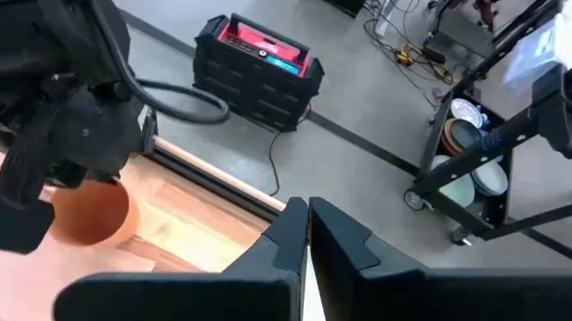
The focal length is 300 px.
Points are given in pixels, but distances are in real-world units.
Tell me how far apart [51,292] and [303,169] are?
1178mm

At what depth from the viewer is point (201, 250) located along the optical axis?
0.428m

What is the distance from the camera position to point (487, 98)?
216.3cm

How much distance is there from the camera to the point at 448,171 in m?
1.255

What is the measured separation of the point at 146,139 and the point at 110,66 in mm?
282

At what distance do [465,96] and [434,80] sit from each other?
437 millimetres

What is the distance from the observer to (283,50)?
1260 millimetres

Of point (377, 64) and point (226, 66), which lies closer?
point (226, 66)

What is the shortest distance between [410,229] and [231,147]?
0.962m

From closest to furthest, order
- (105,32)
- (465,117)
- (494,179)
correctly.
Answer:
1. (105,32)
2. (494,179)
3. (465,117)

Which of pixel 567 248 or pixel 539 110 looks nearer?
pixel 539 110

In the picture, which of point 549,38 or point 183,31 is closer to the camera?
point 549,38

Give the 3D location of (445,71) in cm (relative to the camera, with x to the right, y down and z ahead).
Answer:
(118.6, -66.0, 223.0)

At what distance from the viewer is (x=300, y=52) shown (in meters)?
1.227

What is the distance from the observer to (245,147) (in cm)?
143.9

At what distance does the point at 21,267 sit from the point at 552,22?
1625 millimetres

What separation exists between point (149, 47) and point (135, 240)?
1.421 metres

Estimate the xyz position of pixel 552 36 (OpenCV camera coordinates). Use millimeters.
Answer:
(922, -427, 1029)

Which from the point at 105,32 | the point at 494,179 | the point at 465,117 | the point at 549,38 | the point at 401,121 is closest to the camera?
the point at 105,32

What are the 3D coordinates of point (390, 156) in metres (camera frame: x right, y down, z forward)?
(0.583, -0.023, 1.683)

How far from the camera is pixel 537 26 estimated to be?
52.97 inches

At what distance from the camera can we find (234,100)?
1.430 m

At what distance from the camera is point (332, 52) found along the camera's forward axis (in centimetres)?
197.6
